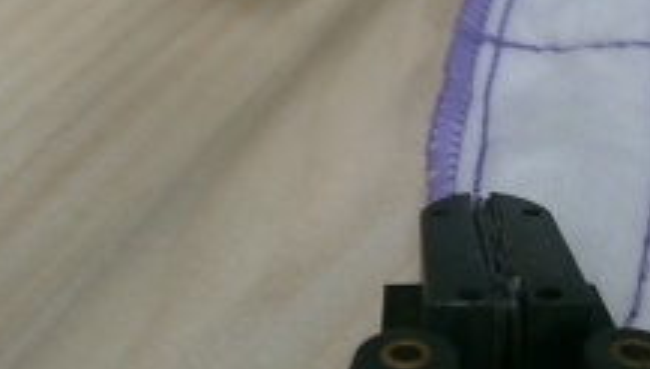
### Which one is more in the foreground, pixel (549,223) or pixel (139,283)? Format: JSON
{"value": "pixel (549,223)"}

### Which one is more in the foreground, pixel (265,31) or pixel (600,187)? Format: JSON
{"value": "pixel (600,187)"}

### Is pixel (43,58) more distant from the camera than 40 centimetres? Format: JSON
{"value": false}

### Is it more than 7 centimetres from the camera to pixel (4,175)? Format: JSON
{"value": true}

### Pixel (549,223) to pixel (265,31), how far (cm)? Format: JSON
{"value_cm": 8.8}

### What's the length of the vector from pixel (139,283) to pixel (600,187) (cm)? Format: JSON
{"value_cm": 9.2}

